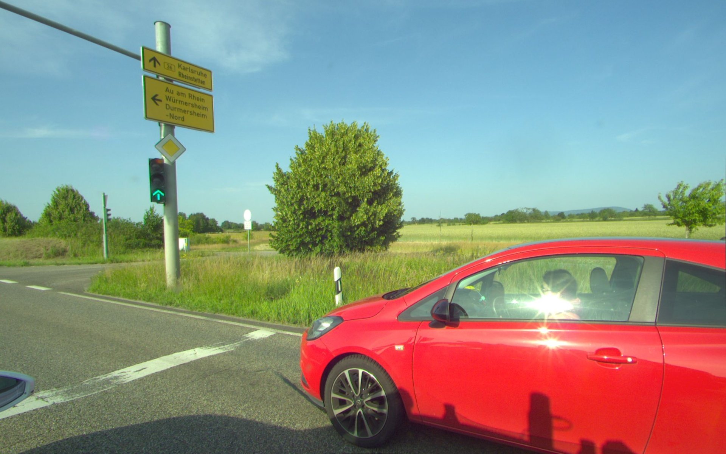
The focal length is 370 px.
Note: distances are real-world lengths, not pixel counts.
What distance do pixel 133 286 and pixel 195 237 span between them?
62026mm

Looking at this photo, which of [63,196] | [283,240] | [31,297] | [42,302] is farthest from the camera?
[63,196]

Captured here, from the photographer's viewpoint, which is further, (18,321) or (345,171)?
(345,171)

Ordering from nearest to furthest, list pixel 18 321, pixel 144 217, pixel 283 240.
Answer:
pixel 18 321, pixel 283 240, pixel 144 217

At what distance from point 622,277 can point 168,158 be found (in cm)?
1065

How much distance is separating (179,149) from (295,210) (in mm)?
7577

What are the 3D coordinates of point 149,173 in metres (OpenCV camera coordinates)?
(-5.61, -1.52, 9.75)

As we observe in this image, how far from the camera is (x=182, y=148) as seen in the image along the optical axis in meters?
10.4

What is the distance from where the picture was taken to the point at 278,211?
17655 millimetres

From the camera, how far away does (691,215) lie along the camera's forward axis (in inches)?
804

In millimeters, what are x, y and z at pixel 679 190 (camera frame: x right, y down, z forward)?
(18398, -2414, 21602)

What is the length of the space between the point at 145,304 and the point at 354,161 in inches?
435

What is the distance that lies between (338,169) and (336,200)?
1373mm

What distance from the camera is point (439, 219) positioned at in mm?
32503

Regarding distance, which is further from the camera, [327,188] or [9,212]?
[9,212]

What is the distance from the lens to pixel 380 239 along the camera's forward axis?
18222 millimetres

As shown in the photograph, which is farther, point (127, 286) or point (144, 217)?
point (144, 217)

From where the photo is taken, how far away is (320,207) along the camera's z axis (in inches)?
689

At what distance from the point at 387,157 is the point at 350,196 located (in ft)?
9.39

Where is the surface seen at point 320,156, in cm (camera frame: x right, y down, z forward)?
(-202, -350, 1747)

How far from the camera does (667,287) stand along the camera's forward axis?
1.93 meters

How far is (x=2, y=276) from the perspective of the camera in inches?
563

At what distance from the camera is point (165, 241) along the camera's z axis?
1236 inches
